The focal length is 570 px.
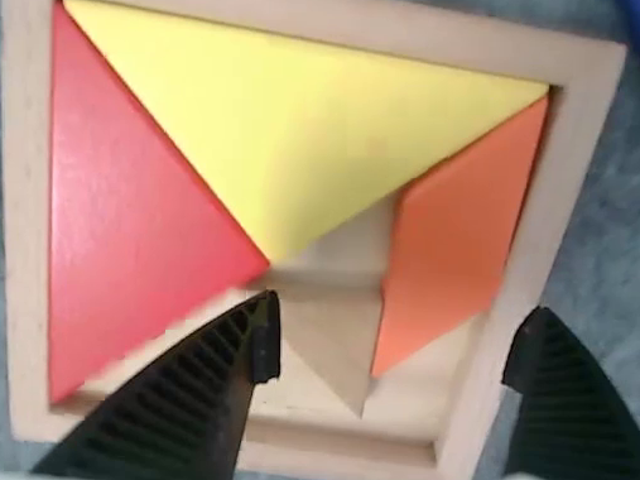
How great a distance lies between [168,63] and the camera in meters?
0.116

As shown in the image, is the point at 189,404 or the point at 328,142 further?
the point at 328,142

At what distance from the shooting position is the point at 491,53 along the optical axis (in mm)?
116

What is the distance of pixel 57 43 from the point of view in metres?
0.114

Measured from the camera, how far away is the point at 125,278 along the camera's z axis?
0.136 meters

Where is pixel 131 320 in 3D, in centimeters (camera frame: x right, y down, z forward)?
(-4.6, 2.0, 14.0)

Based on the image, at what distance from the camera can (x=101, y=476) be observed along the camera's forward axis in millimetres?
78

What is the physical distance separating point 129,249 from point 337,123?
0.057 m

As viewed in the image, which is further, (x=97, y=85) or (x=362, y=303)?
(x=362, y=303)

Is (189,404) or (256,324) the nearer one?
(189,404)

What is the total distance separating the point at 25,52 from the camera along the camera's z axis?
0.115 m

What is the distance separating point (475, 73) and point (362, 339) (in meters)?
0.068

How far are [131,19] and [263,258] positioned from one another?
5.8cm

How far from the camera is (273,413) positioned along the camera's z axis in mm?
161

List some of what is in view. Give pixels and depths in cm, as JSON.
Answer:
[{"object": "orange parallelogram", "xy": [452, 233], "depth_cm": 13.2}, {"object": "red triangle", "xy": [124, 211], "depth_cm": 12.9}, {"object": "yellow triangle", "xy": [293, 123], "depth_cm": 12.1}, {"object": "square wooden tray", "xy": [27, 167], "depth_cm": 12.4}]

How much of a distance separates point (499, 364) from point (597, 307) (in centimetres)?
2.9

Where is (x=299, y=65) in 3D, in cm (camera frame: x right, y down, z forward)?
(-0.4, -3.6, 11.6)

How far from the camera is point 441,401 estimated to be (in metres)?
0.159
